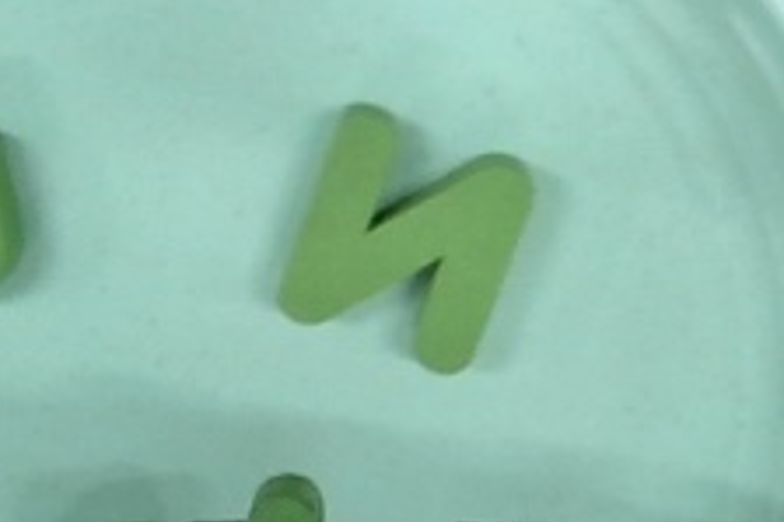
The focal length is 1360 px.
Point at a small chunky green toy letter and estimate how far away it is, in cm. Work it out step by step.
Location: (456, 232)
Edge pixels: (312, 204), (506, 276)
Span in pixels = sqrt((506 - 312)**2 + (276 - 204)**2) = 207 px
Physical span ~ 2.9 cm
Depth = focal length * physical span / span in pixels = 1360 * 2.9 / 207 = 19.1 cm
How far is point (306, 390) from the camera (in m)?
0.20
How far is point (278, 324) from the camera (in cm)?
20.2
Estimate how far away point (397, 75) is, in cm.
19.4
